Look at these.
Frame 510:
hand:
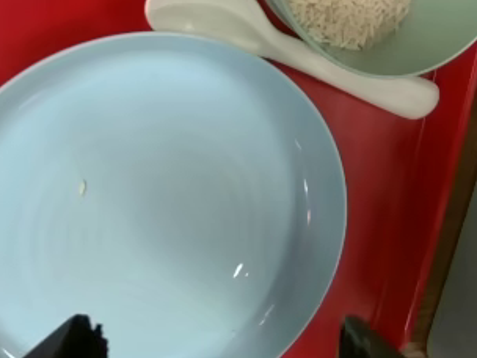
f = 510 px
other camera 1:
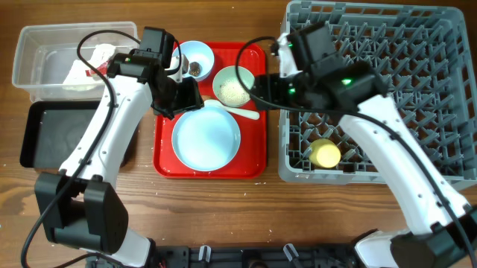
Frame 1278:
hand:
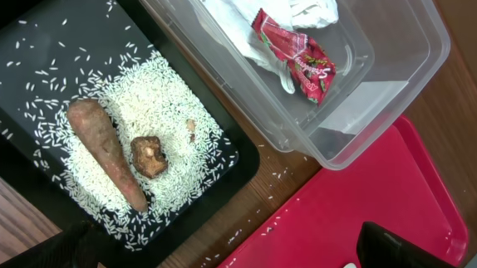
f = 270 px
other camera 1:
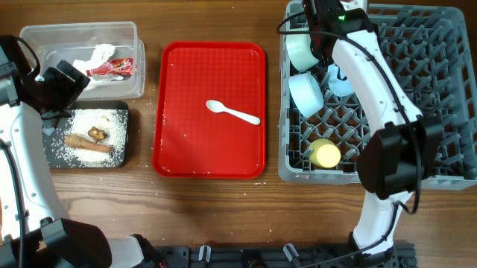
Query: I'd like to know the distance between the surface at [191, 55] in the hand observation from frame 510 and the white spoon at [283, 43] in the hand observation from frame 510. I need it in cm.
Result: approx. 4.3 centimetres
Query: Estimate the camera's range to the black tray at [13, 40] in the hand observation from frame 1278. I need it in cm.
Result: approx. 23.9 centimetres
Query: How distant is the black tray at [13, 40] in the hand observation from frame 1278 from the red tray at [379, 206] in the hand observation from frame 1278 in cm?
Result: approx. 48.0 centimetres
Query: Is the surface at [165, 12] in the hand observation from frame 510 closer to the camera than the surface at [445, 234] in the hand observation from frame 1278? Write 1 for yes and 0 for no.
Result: 1
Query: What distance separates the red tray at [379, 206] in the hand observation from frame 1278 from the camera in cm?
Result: approx. 39.5 centimetres
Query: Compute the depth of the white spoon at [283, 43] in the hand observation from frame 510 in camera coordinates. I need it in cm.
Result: approx. 21.8 centimetres
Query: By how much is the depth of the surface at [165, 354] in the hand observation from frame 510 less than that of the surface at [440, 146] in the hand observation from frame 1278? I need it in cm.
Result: 17.3 centimetres
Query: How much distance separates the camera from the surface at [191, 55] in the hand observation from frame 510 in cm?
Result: approx. 20.2 centimetres
